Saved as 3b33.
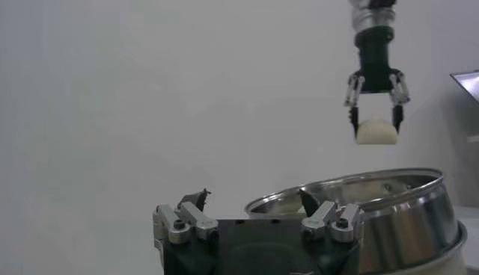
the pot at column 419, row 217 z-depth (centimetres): 25.2
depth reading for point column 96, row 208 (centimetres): 63.4
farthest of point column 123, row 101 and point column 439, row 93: point column 439, row 93
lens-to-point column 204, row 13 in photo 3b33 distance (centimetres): 74.5
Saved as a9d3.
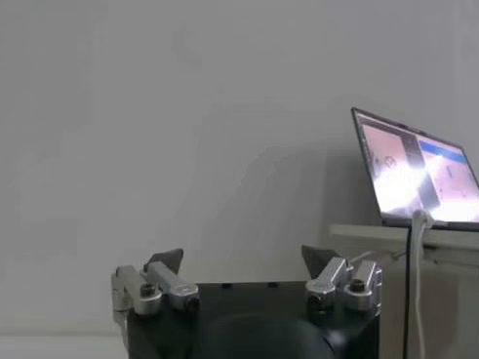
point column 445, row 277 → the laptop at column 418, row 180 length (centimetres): 21.5
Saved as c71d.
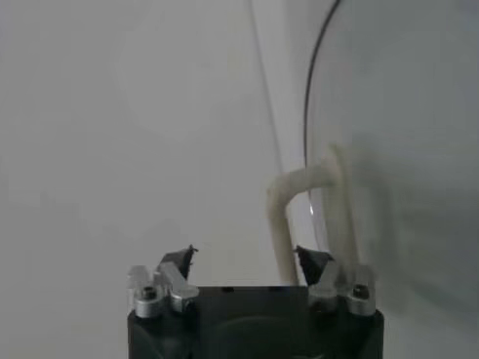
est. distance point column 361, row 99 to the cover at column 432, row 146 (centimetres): 6.8
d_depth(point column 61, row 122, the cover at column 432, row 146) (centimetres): 29.2
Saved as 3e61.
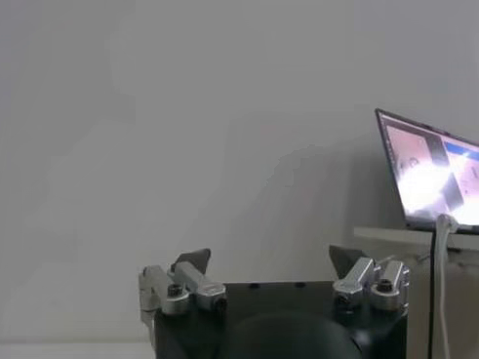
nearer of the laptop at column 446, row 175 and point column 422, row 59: laptop at column 446, row 175
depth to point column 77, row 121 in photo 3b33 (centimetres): 64.2
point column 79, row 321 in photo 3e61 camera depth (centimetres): 50.2
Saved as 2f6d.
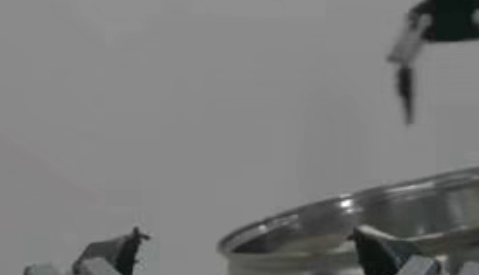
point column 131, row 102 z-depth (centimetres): 71.7
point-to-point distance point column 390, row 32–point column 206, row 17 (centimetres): 27.0
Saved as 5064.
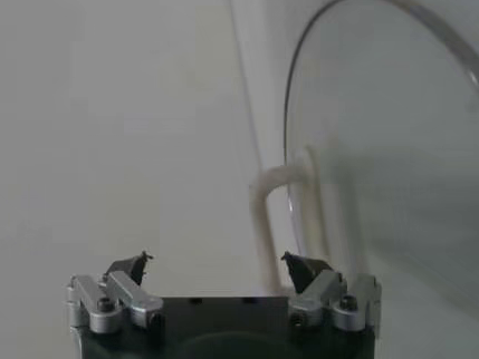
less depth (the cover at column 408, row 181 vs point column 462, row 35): point column 462, row 35
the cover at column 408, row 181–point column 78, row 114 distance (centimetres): 44.0
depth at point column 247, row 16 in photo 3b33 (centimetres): 77.4
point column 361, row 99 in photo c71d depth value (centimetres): 21.1
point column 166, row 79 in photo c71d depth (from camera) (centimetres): 46.4
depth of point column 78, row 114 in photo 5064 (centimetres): 49.8
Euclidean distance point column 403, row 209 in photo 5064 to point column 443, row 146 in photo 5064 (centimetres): 5.3
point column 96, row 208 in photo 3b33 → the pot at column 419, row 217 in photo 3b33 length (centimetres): 68.5
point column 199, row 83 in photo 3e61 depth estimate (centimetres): 60.1
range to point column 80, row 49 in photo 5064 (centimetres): 49.9
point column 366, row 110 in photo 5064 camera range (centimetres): 23.6
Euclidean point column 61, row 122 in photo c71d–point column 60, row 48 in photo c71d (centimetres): 10.5
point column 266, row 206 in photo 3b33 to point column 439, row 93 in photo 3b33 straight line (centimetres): 87.9
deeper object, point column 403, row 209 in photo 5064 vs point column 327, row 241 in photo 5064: point column 327, row 241 in photo 5064
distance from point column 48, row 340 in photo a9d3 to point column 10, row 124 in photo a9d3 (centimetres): 33.0
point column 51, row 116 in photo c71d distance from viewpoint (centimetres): 44.4
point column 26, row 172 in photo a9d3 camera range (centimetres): 49.5
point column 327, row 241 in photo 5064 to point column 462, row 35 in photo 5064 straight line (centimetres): 21.5
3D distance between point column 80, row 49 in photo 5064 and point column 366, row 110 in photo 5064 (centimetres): 42.8
